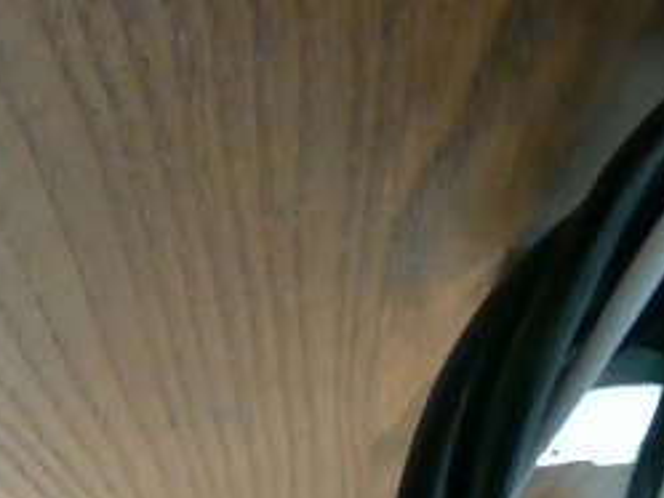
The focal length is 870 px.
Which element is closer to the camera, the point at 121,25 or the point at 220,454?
the point at 121,25

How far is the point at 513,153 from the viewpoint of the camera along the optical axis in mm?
103

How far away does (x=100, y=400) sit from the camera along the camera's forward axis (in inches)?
5.10

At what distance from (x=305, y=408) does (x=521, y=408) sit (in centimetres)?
6.5

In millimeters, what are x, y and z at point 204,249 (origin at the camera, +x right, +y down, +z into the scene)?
(-14, 0, 103)

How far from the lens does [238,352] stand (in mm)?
129

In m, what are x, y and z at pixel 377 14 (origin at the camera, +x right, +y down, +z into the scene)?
(0.004, -0.021, 0.079)

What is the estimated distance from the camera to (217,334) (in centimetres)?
12.2

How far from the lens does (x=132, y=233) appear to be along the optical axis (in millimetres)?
97

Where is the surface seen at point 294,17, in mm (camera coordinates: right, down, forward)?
(-3, -20, 77)

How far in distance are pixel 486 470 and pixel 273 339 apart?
0.144 ft

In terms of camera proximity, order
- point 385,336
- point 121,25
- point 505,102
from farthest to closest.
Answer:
point 385,336 > point 505,102 > point 121,25

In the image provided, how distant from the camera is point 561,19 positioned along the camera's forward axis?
0.086m

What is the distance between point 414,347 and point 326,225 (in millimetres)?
46

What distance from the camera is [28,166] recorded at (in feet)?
0.277

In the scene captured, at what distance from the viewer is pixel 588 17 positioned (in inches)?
3.41

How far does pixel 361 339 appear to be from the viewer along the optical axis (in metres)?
0.136

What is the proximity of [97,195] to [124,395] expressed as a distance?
4.8 centimetres

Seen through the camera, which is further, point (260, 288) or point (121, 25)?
point (260, 288)

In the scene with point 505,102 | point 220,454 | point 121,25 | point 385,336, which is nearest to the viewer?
point 121,25

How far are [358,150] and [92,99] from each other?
0.093 feet

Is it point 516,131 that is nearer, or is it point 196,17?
point 196,17

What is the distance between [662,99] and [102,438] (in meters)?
0.098
